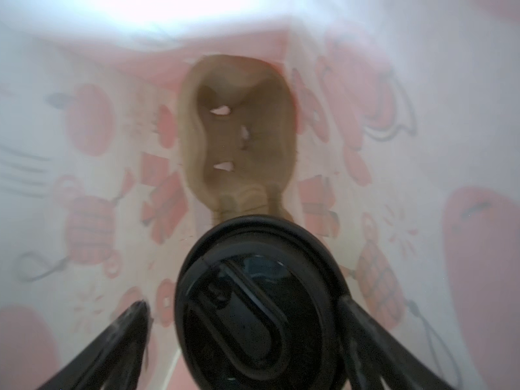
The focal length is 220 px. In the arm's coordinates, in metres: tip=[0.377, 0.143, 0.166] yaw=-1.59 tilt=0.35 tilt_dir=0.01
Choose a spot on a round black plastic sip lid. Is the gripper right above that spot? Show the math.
Round black plastic sip lid: at (263, 321)
Going straight down, the gripper lands at: (239, 302)
Gap right in the picture ~ 0.011 m
Gap up in the picture ~ -0.008 m
Picture right, in the arm's axes = (cos(yaw), sin(yaw)) = (cos(-1.59), sin(-1.59)) = (-0.019, -1.000)
Picture up, in the arm's axes = (-sin(yaw), cos(yaw)) = (1.000, -0.019)
Move = gap right * picture right + gap up * picture up = 0.011 * (-0.019, -1.000) + (-0.008) * (1.000, -0.019) = (-0.008, -0.011) m
Goal = tip + move = (0.377, 0.143) + (-0.008, -0.011) = (0.369, 0.132) m
Distance to move = sqrt((-0.008)**2 + (-0.011)**2) = 0.014 m
Lined up (within 0.02 m)? 0.014 < 0.02, so yes
